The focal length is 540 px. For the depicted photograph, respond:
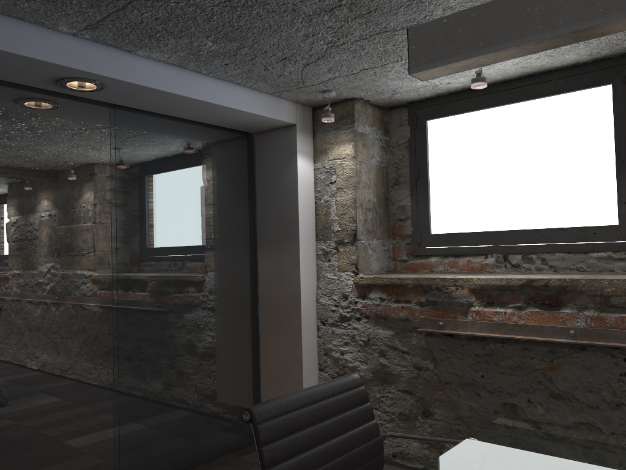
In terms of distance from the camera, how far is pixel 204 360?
10.5 ft

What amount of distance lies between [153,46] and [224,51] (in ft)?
1.04

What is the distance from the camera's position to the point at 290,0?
201 cm

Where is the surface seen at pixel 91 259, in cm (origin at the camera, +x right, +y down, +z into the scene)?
(-111, 12, 272)

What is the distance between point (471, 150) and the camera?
3200 millimetres

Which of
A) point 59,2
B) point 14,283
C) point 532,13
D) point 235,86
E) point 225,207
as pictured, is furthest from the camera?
point 225,207

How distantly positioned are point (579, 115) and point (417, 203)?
102 cm

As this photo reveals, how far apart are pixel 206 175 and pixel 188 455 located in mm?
1629

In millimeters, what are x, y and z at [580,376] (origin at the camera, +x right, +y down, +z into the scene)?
(1204, 637, 2441)

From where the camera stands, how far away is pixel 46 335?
254 cm

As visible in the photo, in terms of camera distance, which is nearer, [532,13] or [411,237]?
[532,13]

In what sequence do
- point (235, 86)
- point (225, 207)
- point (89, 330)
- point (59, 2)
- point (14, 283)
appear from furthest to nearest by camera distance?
point (225, 207)
point (235, 86)
point (89, 330)
point (14, 283)
point (59, 2)

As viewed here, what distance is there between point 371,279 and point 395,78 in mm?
1129

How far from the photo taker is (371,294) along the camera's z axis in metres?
3.15

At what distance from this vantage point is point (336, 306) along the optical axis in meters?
3.33

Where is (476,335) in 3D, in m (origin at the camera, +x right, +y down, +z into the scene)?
(0.81, 0.50, 2.69)

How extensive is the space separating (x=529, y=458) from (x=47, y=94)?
99.0 inches

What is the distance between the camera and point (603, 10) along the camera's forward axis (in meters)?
1.02

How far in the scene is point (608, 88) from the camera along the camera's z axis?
274cm

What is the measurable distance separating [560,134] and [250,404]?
243 centimetres

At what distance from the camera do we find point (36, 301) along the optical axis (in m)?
2.51

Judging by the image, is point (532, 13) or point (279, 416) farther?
point (279, 416)

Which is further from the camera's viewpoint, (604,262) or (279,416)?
(604,262)
